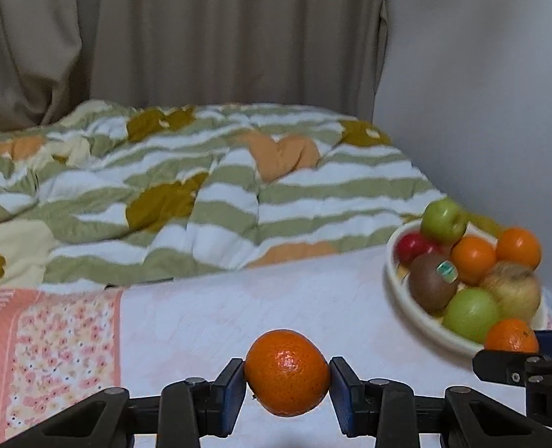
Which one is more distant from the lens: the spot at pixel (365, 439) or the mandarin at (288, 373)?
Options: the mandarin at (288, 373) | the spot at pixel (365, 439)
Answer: the spot at pixel (365, 439)
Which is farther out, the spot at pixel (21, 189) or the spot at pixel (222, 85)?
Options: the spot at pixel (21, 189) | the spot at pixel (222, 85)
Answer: the spot at pixel (222, 85)
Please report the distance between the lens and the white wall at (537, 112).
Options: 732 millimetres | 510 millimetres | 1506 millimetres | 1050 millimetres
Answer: 732 millimetres
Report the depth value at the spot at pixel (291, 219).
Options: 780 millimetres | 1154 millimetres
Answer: 780 millimetres
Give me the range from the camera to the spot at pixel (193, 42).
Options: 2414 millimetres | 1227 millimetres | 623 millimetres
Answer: 1227 millimetres
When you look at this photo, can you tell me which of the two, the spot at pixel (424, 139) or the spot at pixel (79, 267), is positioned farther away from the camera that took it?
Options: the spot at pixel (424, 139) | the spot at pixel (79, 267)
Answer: the spot at pixel (424, 139)
